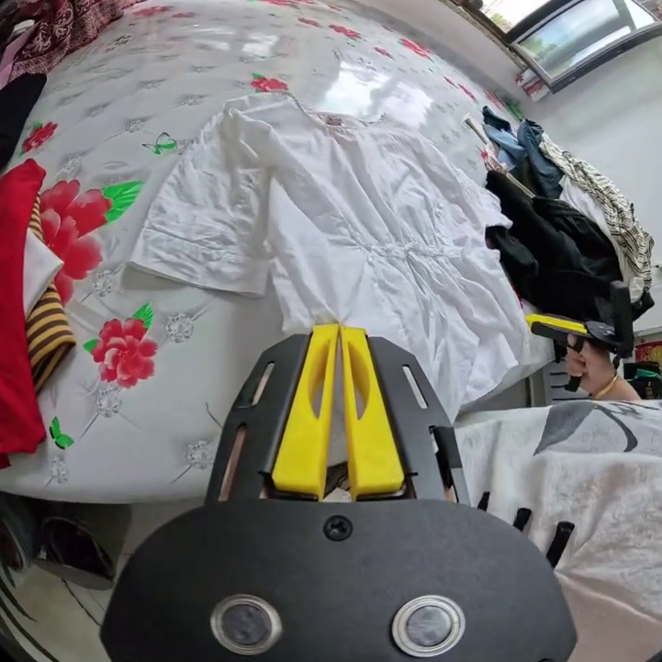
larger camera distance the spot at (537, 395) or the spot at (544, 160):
spot at (537, 395)
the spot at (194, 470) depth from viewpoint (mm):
242
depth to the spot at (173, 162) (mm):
291
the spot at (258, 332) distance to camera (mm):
304
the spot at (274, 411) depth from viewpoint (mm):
79
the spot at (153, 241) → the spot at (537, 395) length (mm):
2896
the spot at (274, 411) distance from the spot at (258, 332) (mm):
237
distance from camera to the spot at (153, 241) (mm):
269
